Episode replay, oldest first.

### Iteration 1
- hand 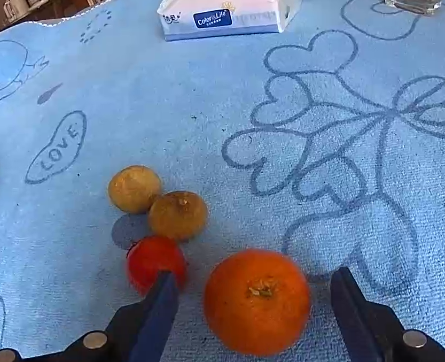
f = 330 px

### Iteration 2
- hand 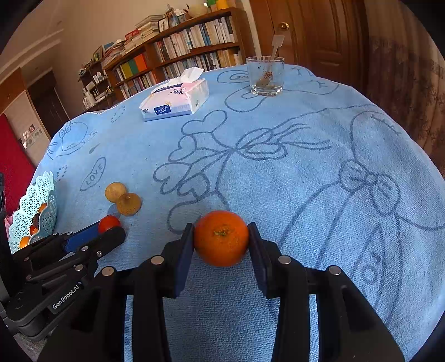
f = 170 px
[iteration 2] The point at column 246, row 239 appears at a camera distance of 10.5 centimetres.
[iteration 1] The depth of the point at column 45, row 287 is 16.7 centimetres.
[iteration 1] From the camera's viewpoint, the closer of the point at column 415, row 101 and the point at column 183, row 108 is the point at column 415, row 101.
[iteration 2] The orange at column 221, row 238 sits 10.0 centimetres from the camera.
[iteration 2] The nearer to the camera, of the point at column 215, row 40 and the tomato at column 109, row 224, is the tomato at column 109, row 224.
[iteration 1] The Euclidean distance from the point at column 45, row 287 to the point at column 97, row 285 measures 4.0 centimetres.
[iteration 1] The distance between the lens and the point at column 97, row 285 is 15.9 centimetres.
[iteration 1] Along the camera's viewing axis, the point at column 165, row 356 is 12.5 centimetres out.
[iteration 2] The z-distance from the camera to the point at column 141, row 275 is 6.1 centimetres.
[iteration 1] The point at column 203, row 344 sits 12.5 centimetres from the camera.
